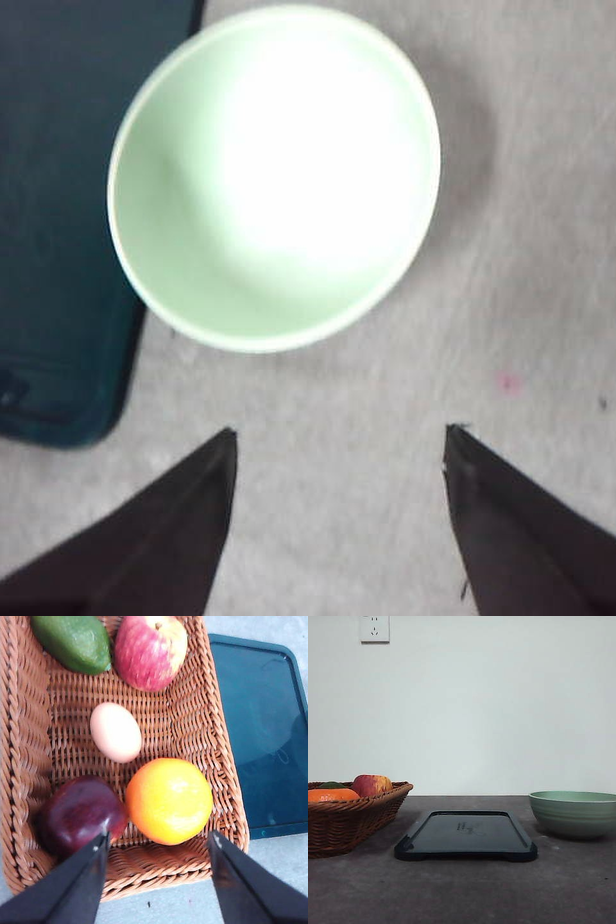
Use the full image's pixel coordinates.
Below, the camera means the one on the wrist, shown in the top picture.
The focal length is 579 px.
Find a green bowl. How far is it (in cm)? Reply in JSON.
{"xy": [272, 180], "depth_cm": 28.8}
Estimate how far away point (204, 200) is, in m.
0.28
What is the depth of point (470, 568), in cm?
10.6
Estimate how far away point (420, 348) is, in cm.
25.6
